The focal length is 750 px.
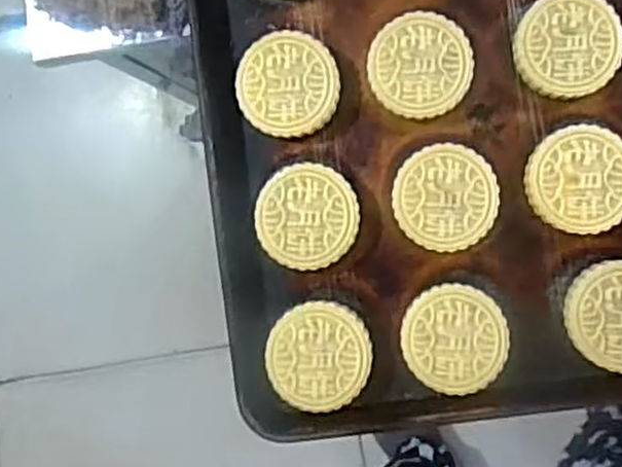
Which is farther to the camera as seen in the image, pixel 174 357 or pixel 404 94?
pixel 174 357

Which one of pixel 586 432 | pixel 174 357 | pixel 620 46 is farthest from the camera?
pixel 174 357

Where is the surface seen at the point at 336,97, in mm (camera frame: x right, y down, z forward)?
(18, -96, 521)

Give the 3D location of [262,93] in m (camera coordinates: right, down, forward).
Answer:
(-0.033, -0.096, 0.512)

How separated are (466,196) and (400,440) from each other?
2.373 ft

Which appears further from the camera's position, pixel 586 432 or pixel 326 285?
pixel 586 432

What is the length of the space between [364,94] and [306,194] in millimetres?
85

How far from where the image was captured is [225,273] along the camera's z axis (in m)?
0.52

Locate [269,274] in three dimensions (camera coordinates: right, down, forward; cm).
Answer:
(-2.8, 2.8, 53.3)

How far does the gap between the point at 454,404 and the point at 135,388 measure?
0.87 meters

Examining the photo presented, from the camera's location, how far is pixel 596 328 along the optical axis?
0.48 metres

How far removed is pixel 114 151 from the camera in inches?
50.63

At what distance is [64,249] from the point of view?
130.1 cm

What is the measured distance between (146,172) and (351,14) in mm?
799

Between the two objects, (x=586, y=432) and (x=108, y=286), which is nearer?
(x=586, y=432)

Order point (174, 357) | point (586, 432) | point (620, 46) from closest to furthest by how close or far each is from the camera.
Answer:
point (620, 46) < point (586, 432) < point (174, 357)

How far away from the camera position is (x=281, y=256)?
51.2 centimetres

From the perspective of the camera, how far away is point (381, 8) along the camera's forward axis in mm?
523

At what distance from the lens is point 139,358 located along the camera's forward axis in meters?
1.28

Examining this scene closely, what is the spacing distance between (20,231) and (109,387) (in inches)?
11.86

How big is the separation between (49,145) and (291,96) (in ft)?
2.96

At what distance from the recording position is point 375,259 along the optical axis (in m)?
0.53

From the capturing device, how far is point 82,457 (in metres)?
1.29
